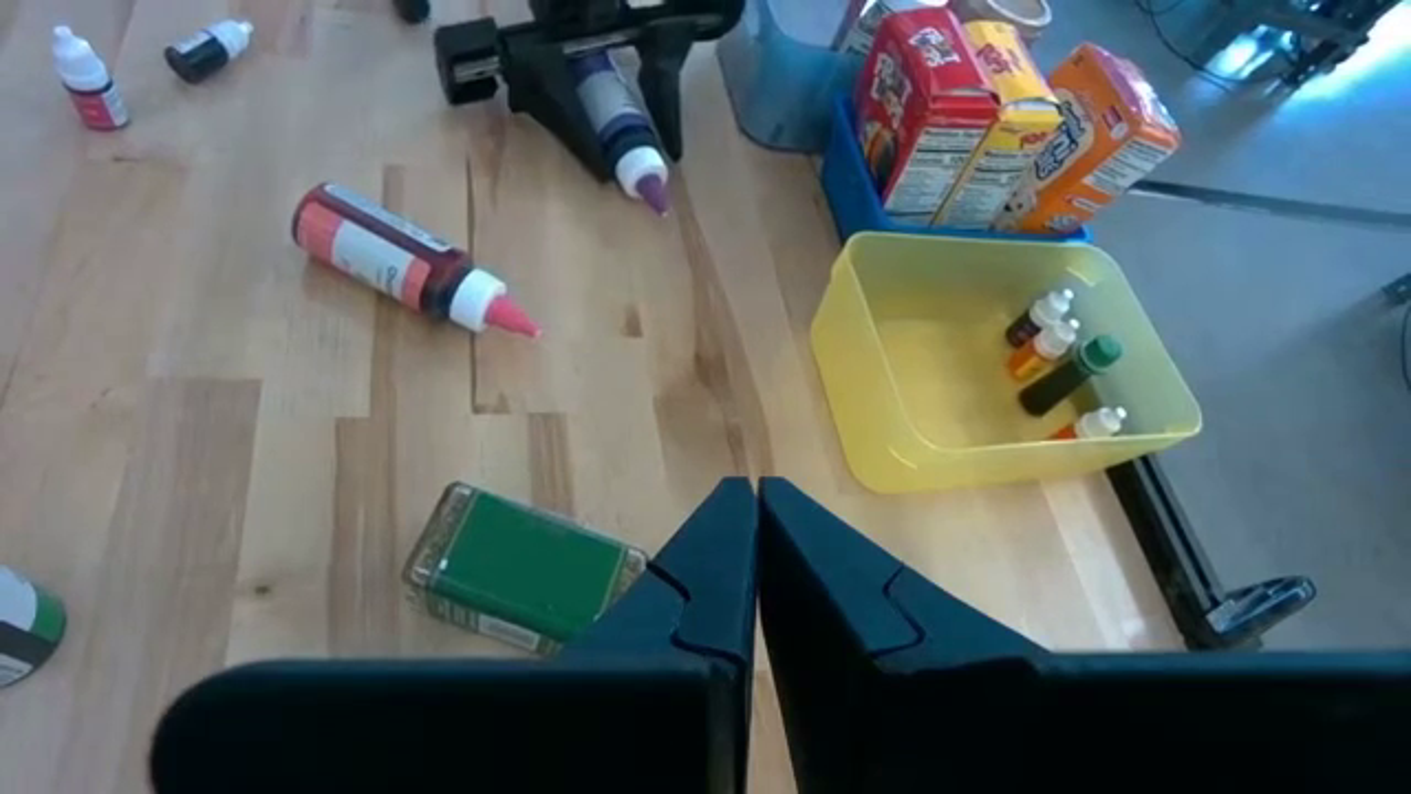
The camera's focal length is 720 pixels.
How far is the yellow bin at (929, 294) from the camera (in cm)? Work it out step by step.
Real size ≈ 19.4 cm
Edge pixels: (821, 369), (1157, 335)
Size in the image = √((1157 - 821)² + (369 - 335)²) = 338 px
Distance from the camera = focal length · real size / size in the image = 720 · 19.4 / 338 = 41.3 cm
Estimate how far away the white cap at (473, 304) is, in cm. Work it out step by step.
Real size ≈ 2.8 cm
Edge pixels: (461, 325), (491, 274)
Size in the image = √((491 - 461)² + (325 - 274)²) = 59 px
Distance from the camera = focal length · real size / size in the image = 720 · 2.8 / 59 = 34.2 cm
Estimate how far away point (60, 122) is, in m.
0.34
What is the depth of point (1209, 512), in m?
1.64
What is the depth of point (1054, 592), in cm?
37.1
